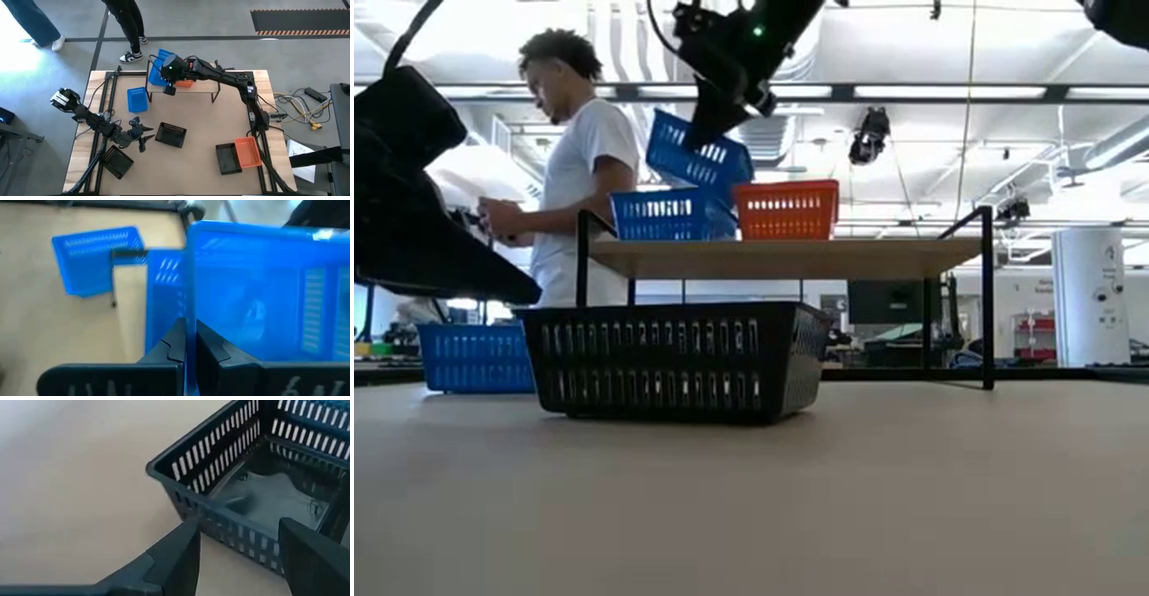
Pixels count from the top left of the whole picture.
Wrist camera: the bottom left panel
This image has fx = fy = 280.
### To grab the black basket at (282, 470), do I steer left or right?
right

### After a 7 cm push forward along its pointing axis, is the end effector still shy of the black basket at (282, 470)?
yep

